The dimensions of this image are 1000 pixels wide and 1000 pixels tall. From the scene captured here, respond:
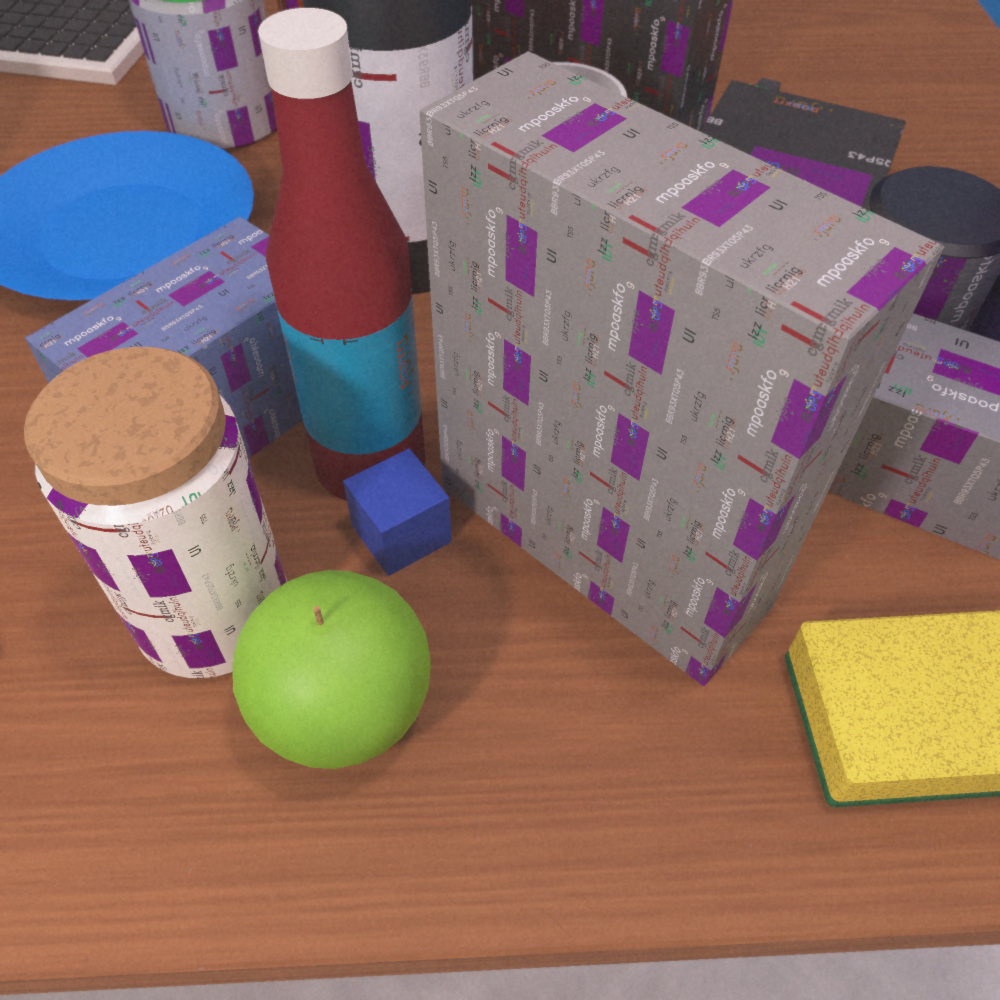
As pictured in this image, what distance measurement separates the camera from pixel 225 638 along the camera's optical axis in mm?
396

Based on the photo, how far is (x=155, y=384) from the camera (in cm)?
33.5

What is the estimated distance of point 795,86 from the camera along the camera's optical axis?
74.3 centimetres

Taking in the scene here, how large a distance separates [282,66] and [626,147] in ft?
0.394

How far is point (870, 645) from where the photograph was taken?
0.401 meters

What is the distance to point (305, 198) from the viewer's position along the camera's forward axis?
353 mm

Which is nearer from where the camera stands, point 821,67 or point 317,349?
point 317,349

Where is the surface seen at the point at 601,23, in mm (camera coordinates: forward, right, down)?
(618, 68, -318)

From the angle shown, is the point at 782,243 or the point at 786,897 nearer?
the point at 782,243

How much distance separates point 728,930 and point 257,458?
32.3cm

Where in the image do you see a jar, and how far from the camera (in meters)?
(157, 501), 0.324 meters

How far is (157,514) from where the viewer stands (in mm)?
324

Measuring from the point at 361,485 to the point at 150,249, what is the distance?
27.5 cm

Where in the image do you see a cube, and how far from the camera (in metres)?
(399, 511), 0.435 metres

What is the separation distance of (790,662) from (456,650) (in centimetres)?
15.4

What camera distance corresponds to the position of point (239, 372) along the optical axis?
1.503 feet

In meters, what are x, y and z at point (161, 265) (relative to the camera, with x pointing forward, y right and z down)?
(0.464, -0.170, -0.118)

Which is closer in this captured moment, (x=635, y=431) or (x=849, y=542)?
(x=635, y=431)

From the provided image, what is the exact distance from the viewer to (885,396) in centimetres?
43.3
